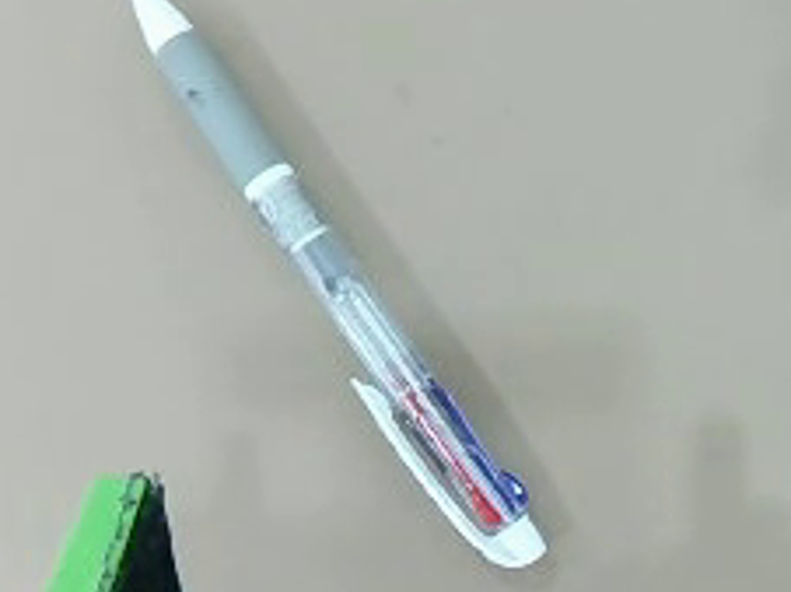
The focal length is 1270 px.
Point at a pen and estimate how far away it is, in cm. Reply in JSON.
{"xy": [484, 499], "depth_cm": 23.5}
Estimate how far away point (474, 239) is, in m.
0.248
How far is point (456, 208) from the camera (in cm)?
24.9
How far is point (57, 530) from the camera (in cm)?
25.4
